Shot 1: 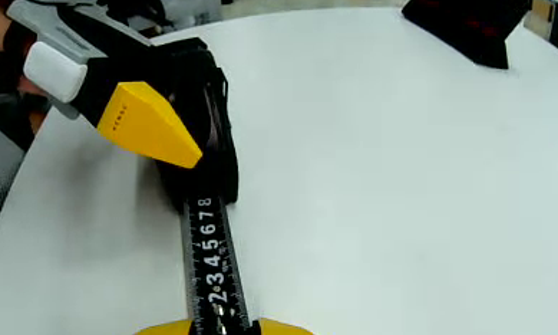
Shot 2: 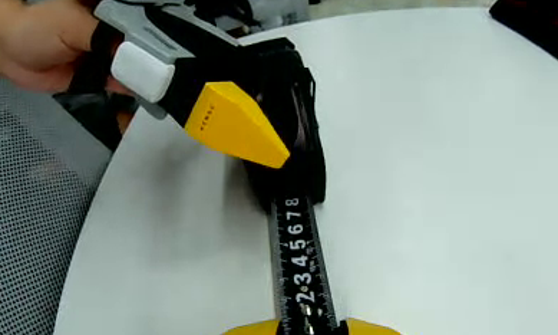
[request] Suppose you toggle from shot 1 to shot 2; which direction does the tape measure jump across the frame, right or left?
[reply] right
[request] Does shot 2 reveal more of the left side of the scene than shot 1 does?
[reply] yes
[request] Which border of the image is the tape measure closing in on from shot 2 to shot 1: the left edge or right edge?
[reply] left edge
